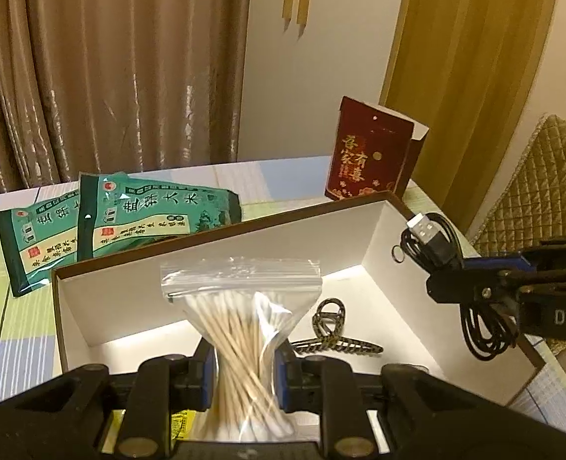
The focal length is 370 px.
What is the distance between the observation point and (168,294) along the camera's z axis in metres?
0.148

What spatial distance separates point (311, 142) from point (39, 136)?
0.966 metres

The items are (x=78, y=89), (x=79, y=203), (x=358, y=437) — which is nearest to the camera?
(x=358, y=437)

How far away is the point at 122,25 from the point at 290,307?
1.302m

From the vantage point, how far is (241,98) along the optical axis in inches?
53.98

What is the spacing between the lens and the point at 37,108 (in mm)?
1017

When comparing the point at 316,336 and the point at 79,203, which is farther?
the point at 79,203

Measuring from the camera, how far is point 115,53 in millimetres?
1117

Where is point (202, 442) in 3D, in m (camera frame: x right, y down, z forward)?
(-0.014, 0.039, 0.058)

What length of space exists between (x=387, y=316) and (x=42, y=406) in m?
0.400

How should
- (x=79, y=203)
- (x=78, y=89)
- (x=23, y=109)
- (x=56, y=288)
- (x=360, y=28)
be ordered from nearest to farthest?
(x=56, y=288)
(x=79, y=203)
(x=360, y=28)
(x=23, y=109)
(x=78, y=89)

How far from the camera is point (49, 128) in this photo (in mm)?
1132

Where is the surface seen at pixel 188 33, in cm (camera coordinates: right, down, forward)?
(-32.2, -70.8, 115.0)

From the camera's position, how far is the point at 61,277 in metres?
0.254

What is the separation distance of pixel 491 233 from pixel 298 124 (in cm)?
62.0

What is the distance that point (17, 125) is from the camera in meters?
1.056

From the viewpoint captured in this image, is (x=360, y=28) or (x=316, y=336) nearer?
(x=316, y=336)

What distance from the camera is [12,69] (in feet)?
3.054

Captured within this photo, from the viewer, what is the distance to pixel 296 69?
935 millimetres

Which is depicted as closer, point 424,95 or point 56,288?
point 56,288

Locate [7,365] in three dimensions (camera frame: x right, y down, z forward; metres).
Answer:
(-0.282, 0.138, 0.281)

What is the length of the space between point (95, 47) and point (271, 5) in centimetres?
64.5

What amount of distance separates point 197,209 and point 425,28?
0.520 m
